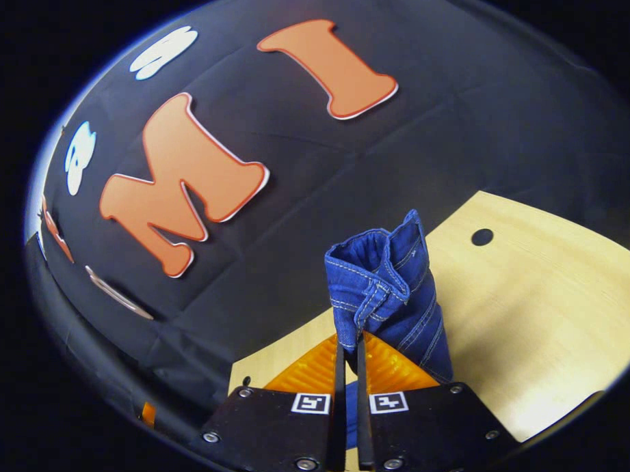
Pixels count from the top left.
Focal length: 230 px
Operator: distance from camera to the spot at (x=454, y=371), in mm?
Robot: 221 millimeters or so.
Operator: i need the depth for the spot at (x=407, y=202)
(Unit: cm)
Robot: Estimated at 46.3 centimeters.
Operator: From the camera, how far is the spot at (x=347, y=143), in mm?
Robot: 373 millimeters.
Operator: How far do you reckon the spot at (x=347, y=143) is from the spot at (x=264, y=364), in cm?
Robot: They're about 75.1 centimeters apart.
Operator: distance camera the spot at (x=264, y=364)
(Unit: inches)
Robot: Roughly 23.6 inches.
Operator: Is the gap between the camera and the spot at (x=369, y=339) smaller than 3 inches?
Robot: no
